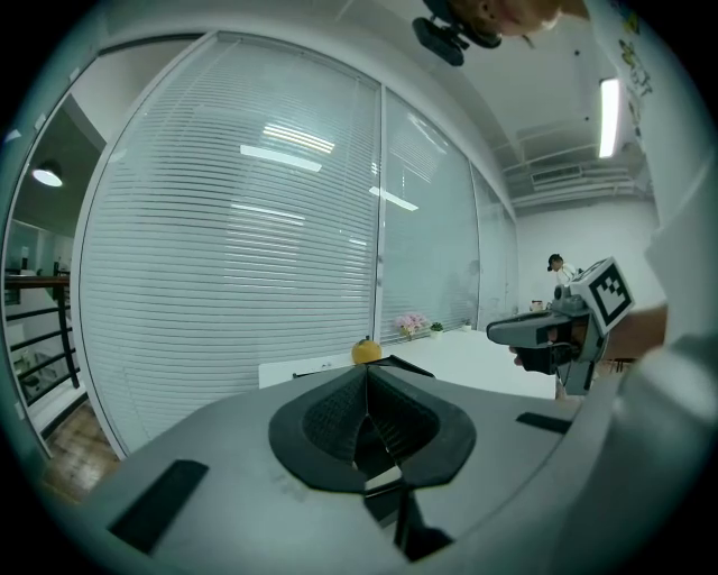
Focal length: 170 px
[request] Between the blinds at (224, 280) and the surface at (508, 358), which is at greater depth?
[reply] surface at (508, 358)
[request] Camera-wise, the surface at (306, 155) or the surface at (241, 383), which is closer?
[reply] surface at (241, 383)
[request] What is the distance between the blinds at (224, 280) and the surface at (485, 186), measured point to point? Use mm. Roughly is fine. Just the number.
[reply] 2322
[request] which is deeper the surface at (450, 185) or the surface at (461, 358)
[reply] surface at (450, 185)
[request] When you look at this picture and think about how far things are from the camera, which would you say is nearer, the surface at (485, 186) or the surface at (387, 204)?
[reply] surface at (387, 204)
